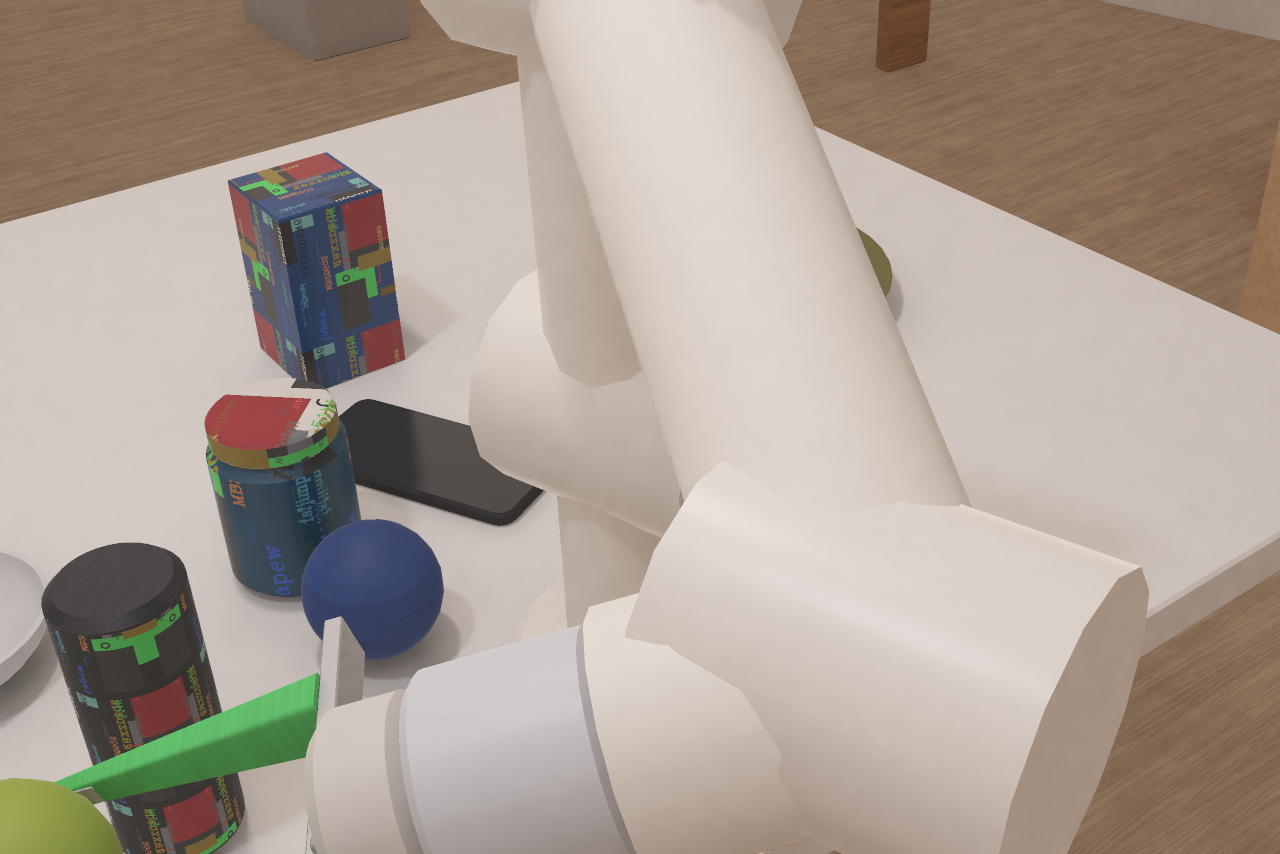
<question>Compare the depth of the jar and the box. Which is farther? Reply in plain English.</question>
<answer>I think the box.</answer>
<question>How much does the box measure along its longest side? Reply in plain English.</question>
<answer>13.7 cm end to end.</answer>
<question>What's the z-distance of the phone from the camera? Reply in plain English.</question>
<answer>About 84.6 cm from the camera.</answer>
